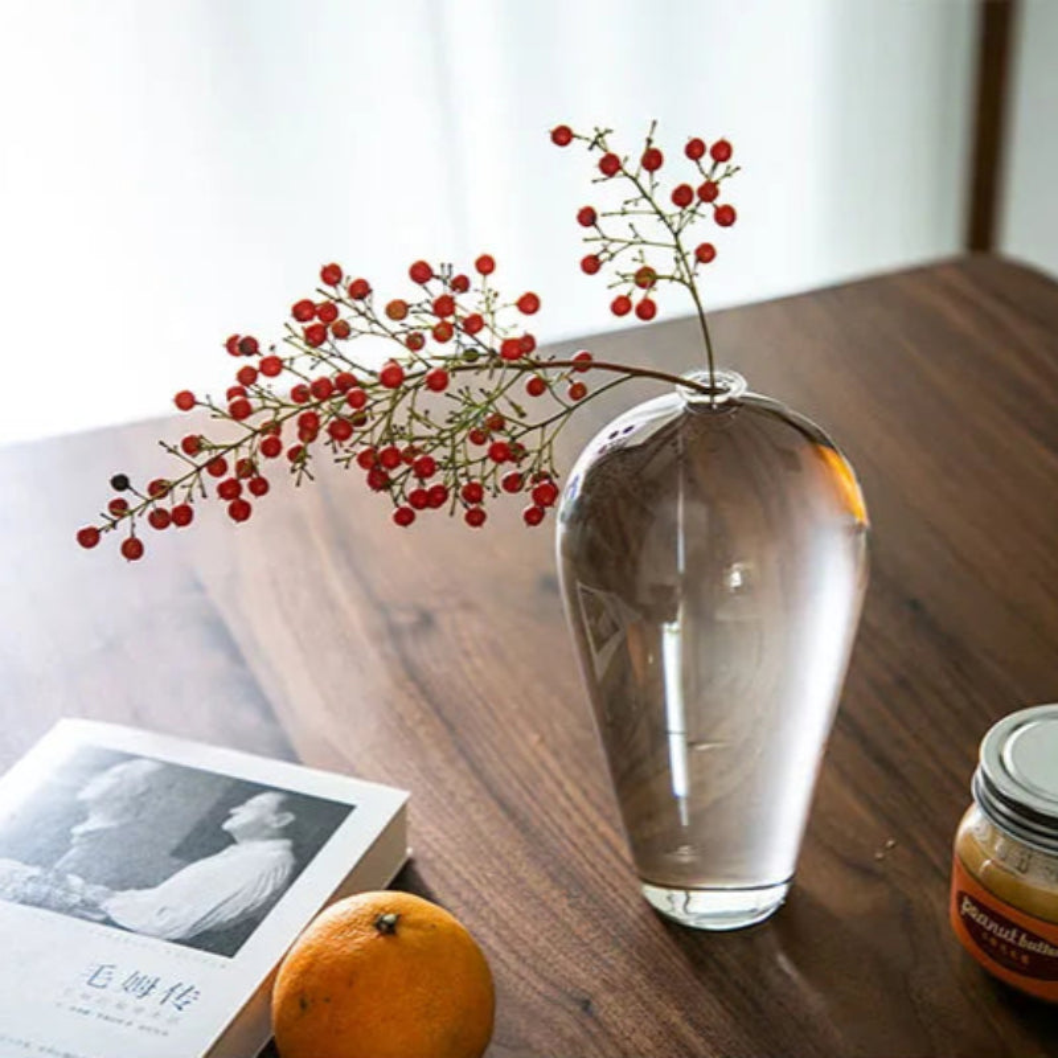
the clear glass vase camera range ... 1.11 m
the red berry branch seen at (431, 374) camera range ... 1.04 m
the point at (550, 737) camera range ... 1.30 m
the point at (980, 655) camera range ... 1.34 m
